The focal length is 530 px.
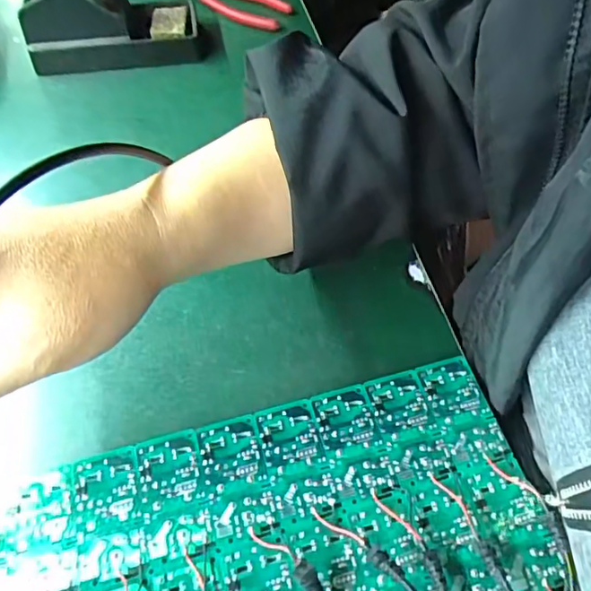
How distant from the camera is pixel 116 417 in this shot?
0.326 meters

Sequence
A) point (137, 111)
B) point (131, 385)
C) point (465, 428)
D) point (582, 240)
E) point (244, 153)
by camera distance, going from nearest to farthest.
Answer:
point (582, 240)
point (244, 153)
point (465, 428)
point (131, 385)
point (137, 111)

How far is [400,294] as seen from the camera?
376mm

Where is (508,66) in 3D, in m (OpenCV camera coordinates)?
(0.099, -0.106, 0.243)

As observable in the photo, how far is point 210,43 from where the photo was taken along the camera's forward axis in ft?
1.731

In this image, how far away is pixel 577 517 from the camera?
22.7cm

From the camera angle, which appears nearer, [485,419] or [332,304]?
[485,419]

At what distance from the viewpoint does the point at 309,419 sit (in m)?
0.305

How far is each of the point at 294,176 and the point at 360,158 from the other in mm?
35

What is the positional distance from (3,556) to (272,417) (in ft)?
0.487

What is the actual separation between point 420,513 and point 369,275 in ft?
0.546

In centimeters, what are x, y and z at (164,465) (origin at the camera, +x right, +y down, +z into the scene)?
(-7.0, 9.2, 29.1)

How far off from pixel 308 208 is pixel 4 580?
232 mm

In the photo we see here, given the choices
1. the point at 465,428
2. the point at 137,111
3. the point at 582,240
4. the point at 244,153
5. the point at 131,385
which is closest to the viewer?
the point at 582,240

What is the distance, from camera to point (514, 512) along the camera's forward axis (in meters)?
0.279

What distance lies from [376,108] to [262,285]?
15.5 centimetres

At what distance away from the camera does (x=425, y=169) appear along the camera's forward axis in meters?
0.286

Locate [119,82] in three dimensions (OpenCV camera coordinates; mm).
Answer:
(-165, -200, 501)

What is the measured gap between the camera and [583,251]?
21.2 cm

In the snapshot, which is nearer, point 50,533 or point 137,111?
point 50,533

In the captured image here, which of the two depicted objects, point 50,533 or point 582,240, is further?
point 50,533

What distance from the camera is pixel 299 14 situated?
56.9cm

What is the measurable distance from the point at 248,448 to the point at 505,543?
0.141m
